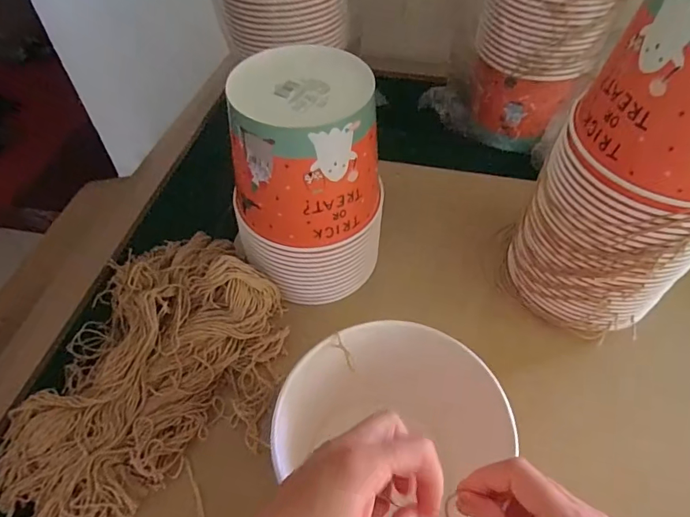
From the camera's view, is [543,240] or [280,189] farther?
[543,240]

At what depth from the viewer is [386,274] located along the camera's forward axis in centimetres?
55.4

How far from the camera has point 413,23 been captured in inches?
31.49

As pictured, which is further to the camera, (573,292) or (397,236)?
(397,236)

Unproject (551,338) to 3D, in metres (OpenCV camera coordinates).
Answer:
(0.229, 0.089, 0.510)

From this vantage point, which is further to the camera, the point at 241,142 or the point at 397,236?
the point at 397,236

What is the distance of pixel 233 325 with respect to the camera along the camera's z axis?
18.22 inches

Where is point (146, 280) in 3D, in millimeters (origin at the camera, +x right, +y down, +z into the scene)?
(-208, 23, 484)

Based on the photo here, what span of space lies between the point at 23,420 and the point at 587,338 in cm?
56.3

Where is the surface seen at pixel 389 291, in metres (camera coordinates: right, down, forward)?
(0.052, 0.039, 0.547)

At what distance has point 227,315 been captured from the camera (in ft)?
1.498

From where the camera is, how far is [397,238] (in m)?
0.582

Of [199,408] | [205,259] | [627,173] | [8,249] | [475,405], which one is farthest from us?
[8,249]

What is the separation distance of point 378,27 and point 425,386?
2.229ft

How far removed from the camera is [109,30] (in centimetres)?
108.0

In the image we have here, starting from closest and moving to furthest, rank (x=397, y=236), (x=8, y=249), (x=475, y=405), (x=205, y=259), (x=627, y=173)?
(x=475, y=405) < (x=627, y=173) < (x=205, y=259) < (x=397, y=236) < (x=8, y=249)

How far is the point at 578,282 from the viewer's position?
462mm

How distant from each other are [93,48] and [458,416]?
3.811ft

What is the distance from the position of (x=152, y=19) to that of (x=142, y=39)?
2.16 inches

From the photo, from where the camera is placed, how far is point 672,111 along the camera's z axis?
32.4cm

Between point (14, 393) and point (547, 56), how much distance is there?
27.88 inches

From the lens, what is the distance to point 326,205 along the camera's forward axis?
0.422m

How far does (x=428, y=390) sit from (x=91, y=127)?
114.8 centimetres
